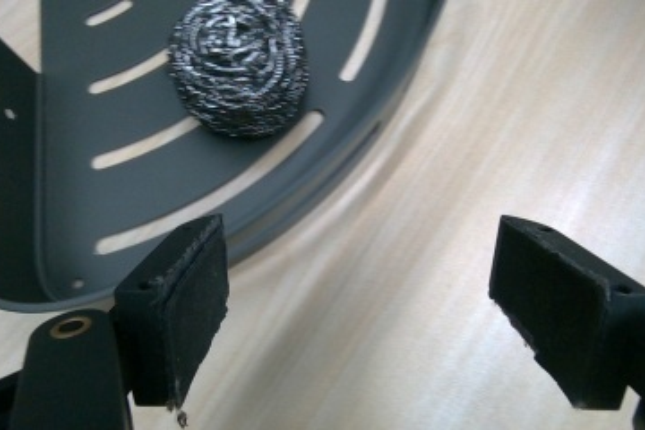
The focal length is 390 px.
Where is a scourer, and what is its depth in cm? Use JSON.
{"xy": [239, 68], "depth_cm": 14.9}
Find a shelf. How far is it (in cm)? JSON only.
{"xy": [61, 196], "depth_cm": 17.4}
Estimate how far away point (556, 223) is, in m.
0.177
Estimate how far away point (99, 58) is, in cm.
19.6
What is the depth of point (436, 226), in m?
0.175
